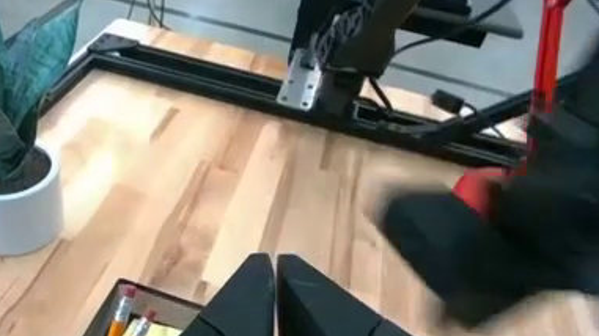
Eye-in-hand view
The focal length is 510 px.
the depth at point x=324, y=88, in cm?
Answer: 71.1 centimetres
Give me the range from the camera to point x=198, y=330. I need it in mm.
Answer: 69 millimetres
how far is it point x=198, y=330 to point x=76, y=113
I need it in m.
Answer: 0.641 metres
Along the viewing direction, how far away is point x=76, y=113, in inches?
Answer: 25.1 inches
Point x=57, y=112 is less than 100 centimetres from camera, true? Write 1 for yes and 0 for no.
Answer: 1
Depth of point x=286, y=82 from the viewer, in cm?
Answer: 74.0 centimetres
